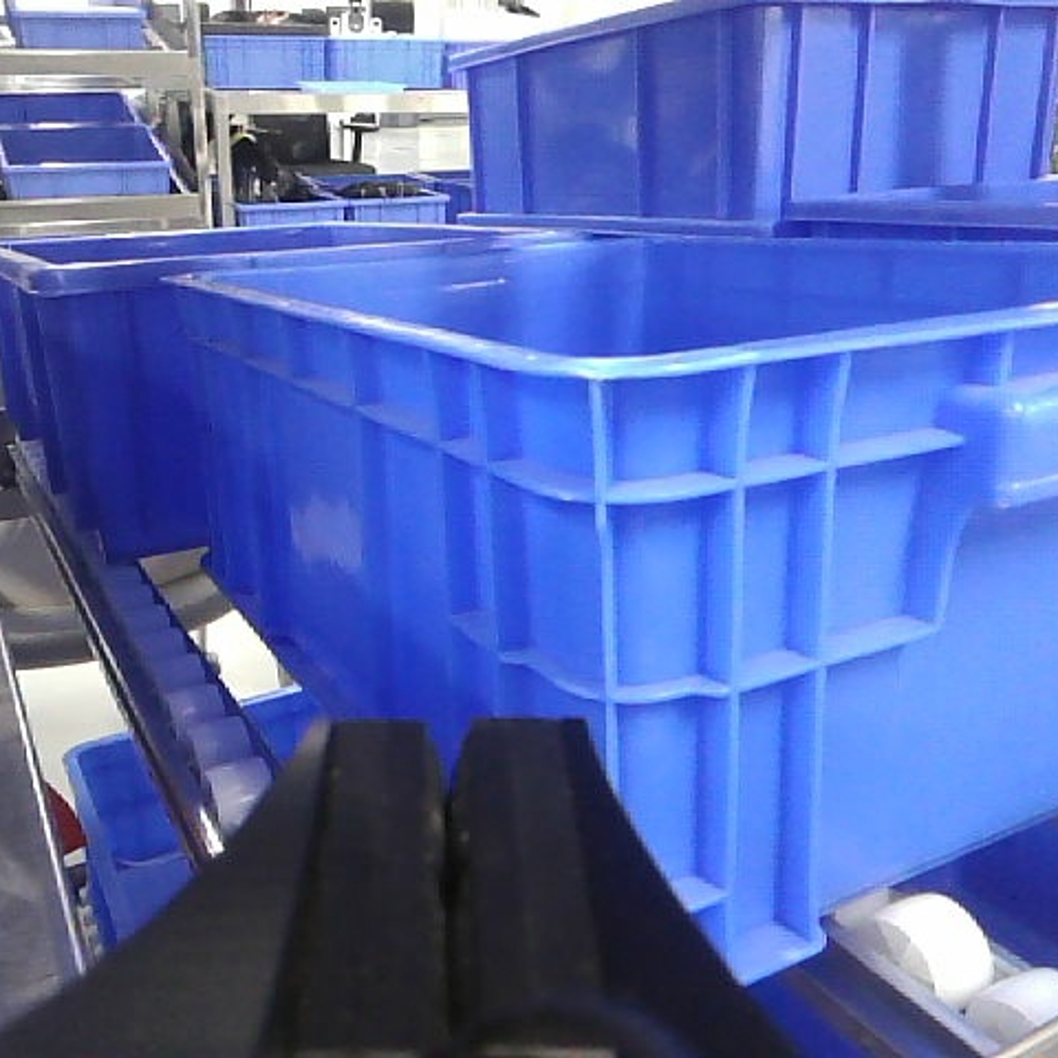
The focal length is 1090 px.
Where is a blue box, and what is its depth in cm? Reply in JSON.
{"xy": [757, 104], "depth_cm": 79.1}
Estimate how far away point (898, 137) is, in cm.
85.6
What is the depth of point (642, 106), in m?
0.861
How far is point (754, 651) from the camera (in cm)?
26.6
